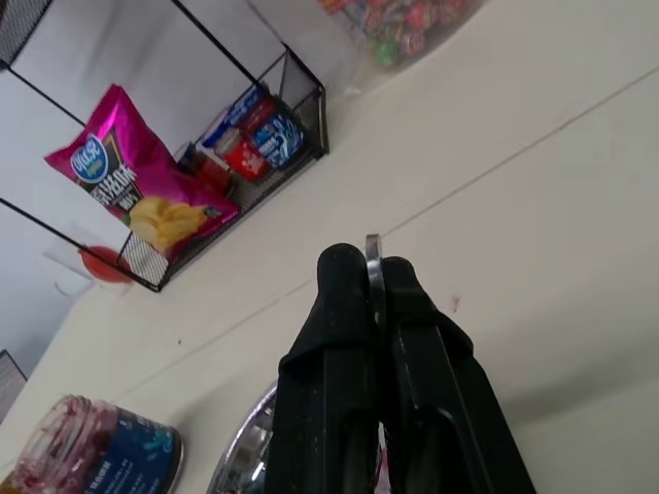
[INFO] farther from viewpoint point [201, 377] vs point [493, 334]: point [201, 377]
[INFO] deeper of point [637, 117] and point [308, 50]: point [308, 50]
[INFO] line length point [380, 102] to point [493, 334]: 11.6 inches
